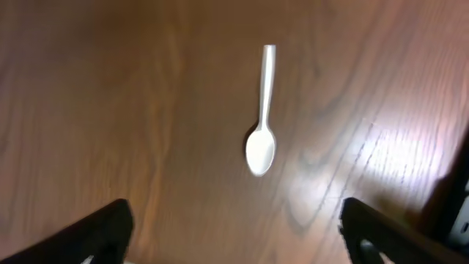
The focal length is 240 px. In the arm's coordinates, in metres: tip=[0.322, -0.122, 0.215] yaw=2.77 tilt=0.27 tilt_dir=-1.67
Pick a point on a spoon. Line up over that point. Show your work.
Spoon: at (261, 139)
Going straight down, the gripper lands at: (246, 128)
Error right in the picture ≈ 0.021 m
Error up in the picture ≈ -0.014 m
Picture right, in the arm's axes = (cos(yaw), sin(yaw)) = (cos(2.77), sin(2.77)) = (-0.932, 0.363)
Picture up, in the arm's axes = (-sin(yaw), cos(yaw)) = (-0.363, -0.932)
Move = error right × picture right + error up × picture up = 0.021 × (-0.932, 0.363) + (-0.014) × (-0.363, -0.932) = (-0.014, 0.021) m
Target = tip + move = (0.322, -0.122) + (-0.014, 0.021) = (0.308, -0.101) m
Distance to move = √((-0.014)² + 0.021²) = 0.025 m
Lined up before moving (within 0.02 m)? 0.025 ≥ 0.02, so no
